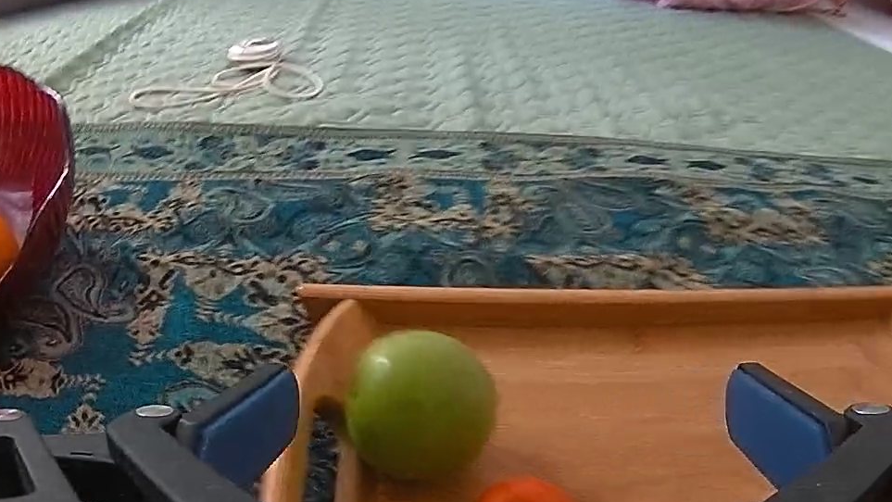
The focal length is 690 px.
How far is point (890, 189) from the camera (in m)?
0.58
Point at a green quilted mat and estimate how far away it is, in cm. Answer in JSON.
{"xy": [521, 54], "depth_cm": 84.4}
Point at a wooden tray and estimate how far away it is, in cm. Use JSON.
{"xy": [642, 308], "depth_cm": 35.5}
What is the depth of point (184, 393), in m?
0.28
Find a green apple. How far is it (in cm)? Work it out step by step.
Pixel: (421, 406)
Endpoints: (350, 385), (493, 430)
Size in the image = sqrt((493 - 350)^2 + (430 - 385)^2) = 150 px
Actual size ≈ 5.5 cm
Distance from the camera = focal length * actual size / size in the image = 690 * 5.5 / 150 = 25.3 cm
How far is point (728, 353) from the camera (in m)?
0.35
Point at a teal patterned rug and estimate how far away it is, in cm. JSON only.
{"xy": [614, 220], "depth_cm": 47.0}
